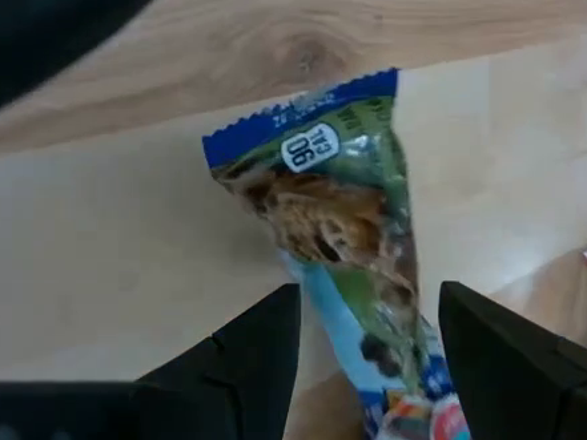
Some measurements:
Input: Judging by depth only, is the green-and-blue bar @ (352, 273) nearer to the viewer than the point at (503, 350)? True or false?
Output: False.
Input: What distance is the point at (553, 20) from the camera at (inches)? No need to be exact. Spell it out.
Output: Six inches.
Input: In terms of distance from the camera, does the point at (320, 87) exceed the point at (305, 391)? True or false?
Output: False.
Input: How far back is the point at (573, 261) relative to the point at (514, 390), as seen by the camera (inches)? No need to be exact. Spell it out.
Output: Five inches.
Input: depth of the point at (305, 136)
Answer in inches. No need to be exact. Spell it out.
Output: Four inches.
